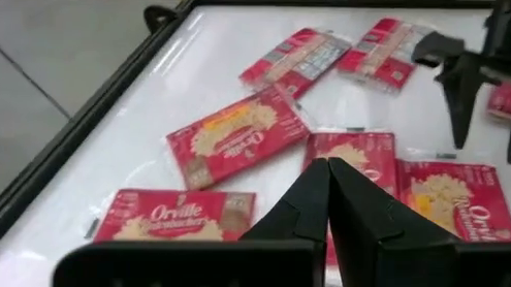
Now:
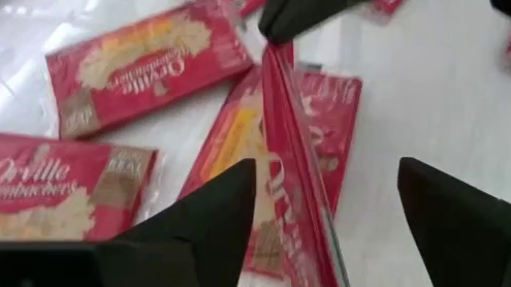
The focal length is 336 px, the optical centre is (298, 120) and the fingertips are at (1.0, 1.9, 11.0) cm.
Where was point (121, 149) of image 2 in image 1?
[232, 194]
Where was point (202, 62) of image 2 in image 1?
[274, 133]
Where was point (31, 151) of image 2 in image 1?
[175, 199]
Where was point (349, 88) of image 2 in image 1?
[387, 140]
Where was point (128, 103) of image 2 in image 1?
[229, 164]
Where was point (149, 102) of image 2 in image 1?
[243, 162]
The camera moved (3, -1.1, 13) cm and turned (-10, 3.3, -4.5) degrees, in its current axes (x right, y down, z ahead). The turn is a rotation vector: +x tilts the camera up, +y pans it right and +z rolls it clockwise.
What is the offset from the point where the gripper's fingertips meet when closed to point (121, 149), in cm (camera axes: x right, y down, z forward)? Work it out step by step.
In image 1: (232, 194)
Lens distortion: small
Without the rotation = (232, 194) rotated by (10, -3.3, 4.5) degrees = (210, 129)
Disparity in x = 210 − 121 = 89 px
Pixels from centre = 210 − 298 = -88 px
Depth = (focal length × move right − pixels from centre × move ahead) ÷ disparity = (336 × 3 − (-88) × 13) ÷ 89 = (1008 − (-1144)) ÷ 89 = 2152 ÷ 89 = 24.2 cm
Right of the camera = (x − centre x) × depth ÷ focal length = (121 − 298) × 24.2 ÷ 336 = -12.7 cm
Down from the camera = (y − centre y) × depth ÷ focal length = (149 − 120) × 24.2 ÷ 336 = 2.1 cm
Offset = (right, down, depth) − fingertips = (-12.7, 2.1, 24.2) − (1.0, 1.9, 11.0) = (-13.7, 0.2, 13.2) cm
Between the fingers? no
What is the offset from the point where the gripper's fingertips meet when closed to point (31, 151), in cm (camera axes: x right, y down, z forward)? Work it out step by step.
In image 1: (175, 199)
Lens distortion: small
Without the rotation = (175, 199) rotated by (10, -3.3, 4.5) degrees = (152, 130)
Disparity in x = 152 − 31 = 121 px
Pixels from centre = 152 − 298 = -146 px
Depth = (focal length × move right − pixels from centre × move ahead) ÷ disparity = (336 × 3 − (-146) × 13) ÷ 121 = (1008 − (-1898)) ÷ 121 = 2906 ÷ 121 = 24.0 cm
Right of the camera ≈ -19.3 cm
Down from the camera ≈ 2.3 cm
Offset = (right, down, depth) − fingertips = (-19.3, 2.3, 24.0) − (1.0, 1.9, 11.0) = (-20.3, 0.4, 13.0) cm
Between the fingers? no
